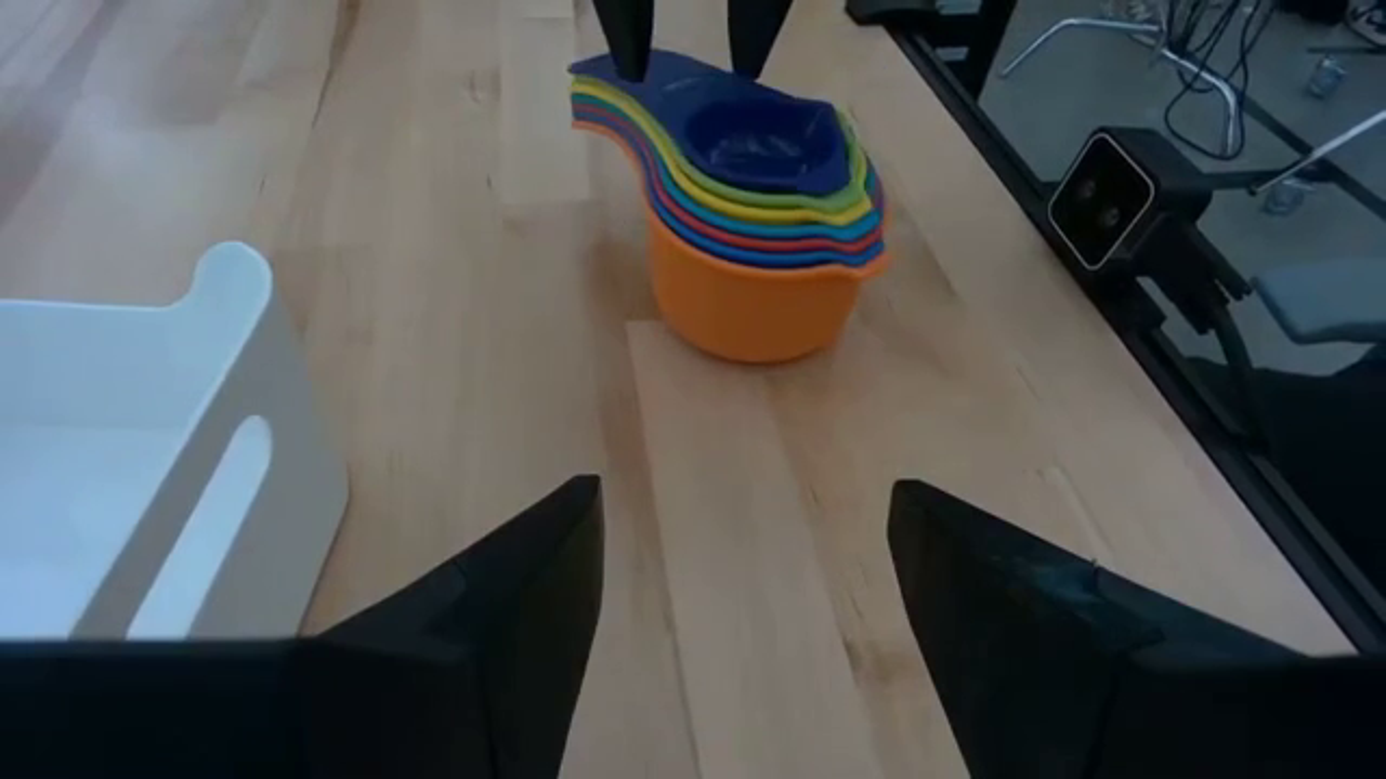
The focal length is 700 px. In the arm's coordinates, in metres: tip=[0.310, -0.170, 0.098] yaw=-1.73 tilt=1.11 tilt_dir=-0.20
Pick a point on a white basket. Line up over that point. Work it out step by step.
White basket: at (176, 472)
Spot straight below the gripper: (711, 728)
Offset right in the picture ≈ -0.107 m
Offset up in the picture ≈ 0.018 m
Picture right, in the arm's axes = (cos(yaw), sin(yaw)) = (cos(-1.73), sin(-1.73)) = (-0.159, -0.987)
Picture up, in the arm's axes = (-sin(yaw), cos(yaw)) = (0.987, -0.159)
Move = offset right × picture right + offset up × picture up = -0.107 × (-0.159, -0.987) + 0.018 × (0.987, -0.159) = (0.035, 0.103) m
Target = tip + move = (0.310, -0.170) + (0.035, 0.103) = (0.345, -0.067) m
Length of the move = √(0.035² + 0.103²) = 0.109 m
Lined up before moving (within 0.02 m)? 0.109 ≥ 0.02, so no
